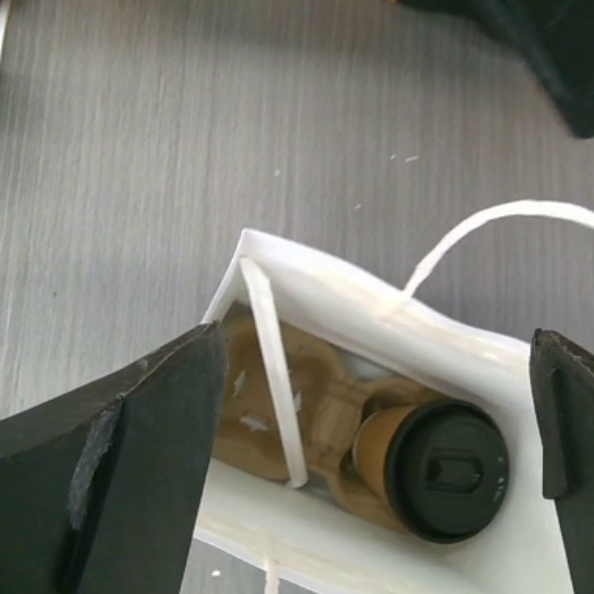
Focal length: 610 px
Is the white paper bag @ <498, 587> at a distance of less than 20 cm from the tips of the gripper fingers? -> No.
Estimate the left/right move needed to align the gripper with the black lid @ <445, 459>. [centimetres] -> 3.8 cm to the right.
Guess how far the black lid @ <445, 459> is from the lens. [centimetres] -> Around 37.4 cm.
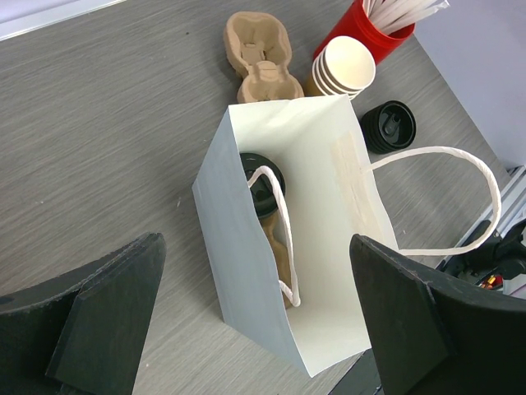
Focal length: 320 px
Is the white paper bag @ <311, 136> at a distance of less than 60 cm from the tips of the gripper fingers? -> Yes.
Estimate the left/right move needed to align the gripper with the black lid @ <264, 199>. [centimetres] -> 0.5 cm to the right.
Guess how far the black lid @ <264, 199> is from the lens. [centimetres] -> Around 38.3 cm.
